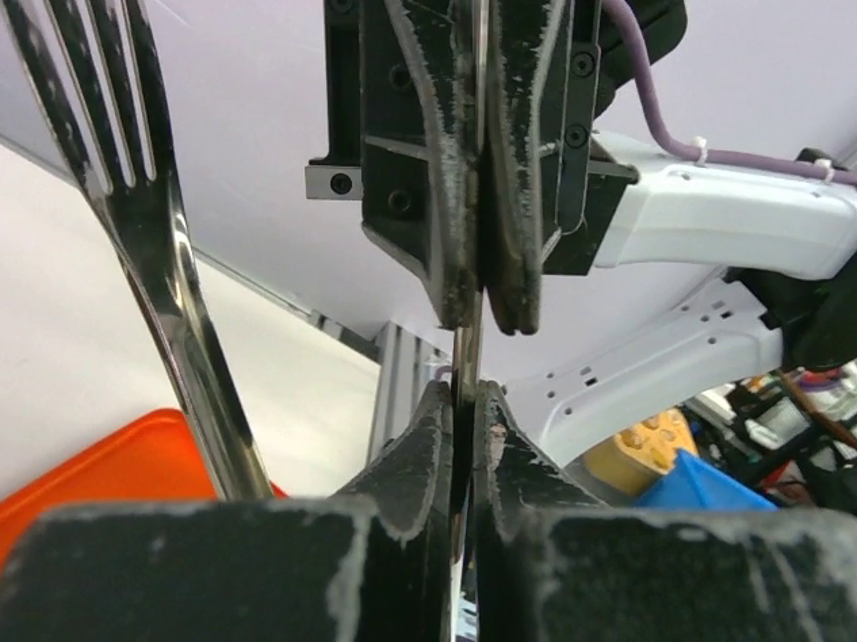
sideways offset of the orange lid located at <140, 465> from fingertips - Left by 22 cm.
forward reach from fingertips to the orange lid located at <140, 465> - 9 cm.
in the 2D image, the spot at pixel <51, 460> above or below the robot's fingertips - Below.
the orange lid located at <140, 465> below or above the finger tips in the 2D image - Below.
